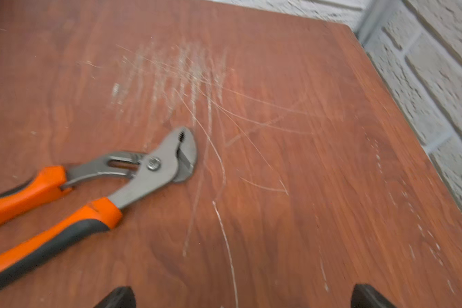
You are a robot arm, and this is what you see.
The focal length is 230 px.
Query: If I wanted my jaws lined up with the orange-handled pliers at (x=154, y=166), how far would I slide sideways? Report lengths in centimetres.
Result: left: 6.6
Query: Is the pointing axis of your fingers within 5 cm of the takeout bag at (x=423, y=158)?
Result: not in frame
